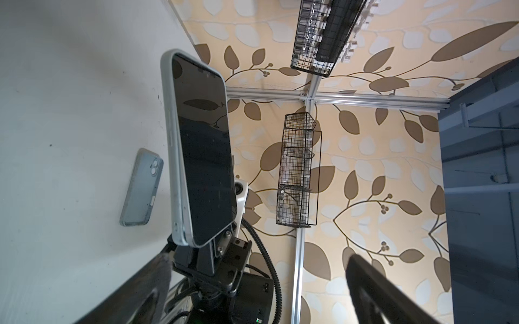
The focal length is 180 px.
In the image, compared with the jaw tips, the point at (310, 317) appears lower.
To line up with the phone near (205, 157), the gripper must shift left.
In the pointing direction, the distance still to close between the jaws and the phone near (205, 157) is 0.080m.
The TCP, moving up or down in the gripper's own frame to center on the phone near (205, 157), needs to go 0.020m up.
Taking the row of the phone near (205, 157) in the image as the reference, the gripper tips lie below it.
